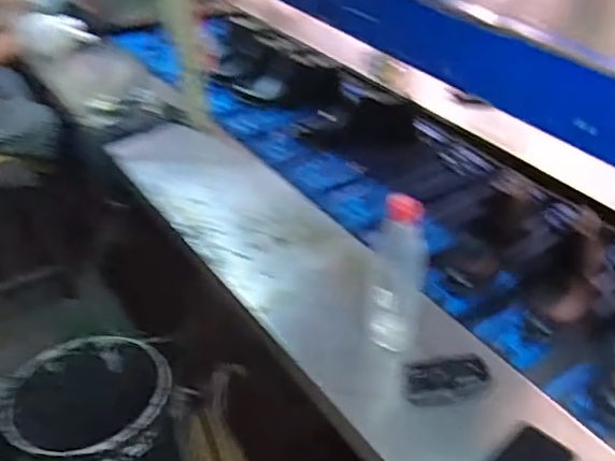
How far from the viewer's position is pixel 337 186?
122.9 cm

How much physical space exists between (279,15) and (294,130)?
72.6 centimetres

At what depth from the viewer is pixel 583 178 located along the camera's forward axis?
2.055 meters

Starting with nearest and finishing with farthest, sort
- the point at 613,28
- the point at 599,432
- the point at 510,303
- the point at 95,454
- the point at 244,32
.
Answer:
the point at 599,432 → the point at 510,303 → the point at 95,454 → the point at 613,28 → the point at 244,32

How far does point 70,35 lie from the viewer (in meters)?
1.844

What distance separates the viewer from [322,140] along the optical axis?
4.979ft

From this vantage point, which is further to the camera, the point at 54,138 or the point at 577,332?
the point at 54,138

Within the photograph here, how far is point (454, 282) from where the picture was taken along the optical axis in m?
0.971

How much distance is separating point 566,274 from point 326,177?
1.716 feet

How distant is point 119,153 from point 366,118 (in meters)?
0.558

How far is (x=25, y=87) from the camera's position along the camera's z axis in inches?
74.62

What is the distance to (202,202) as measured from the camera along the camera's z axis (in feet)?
3.942

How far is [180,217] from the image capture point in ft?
3.603

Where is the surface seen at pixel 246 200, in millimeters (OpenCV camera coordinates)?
(-114, -54, 1211)

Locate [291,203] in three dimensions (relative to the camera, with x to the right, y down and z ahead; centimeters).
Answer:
(-2.6, -4.8, 119.3)

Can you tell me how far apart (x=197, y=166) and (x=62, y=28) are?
813 mm

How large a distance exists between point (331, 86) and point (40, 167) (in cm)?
86.6

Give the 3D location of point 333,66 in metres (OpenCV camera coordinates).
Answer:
(0.071, -0.393, 1.520)

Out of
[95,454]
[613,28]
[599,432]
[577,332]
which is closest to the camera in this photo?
[599,432]

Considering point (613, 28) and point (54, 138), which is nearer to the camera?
point (613, 28)

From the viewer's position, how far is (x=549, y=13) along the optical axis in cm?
158.9

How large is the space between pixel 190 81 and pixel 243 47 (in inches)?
13.67
